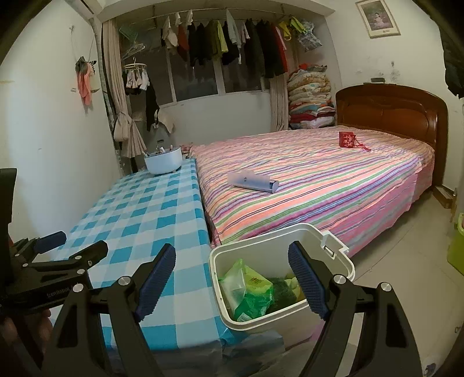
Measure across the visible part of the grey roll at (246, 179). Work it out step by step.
Actual size ≈ 16.3 cm
Opposite edges: (227, 175), (278, 186)
Size in the image = √((278 − 227)² + (186 − 175)²) = 52 px
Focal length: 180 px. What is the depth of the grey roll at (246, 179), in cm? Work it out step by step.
Depth = focal length × actual size ÷ size in the image = 180 × 16.3 ÷ 52 = 56.4 cm
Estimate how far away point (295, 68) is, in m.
2.428
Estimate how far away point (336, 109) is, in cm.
207.0
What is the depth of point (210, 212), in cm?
52.5
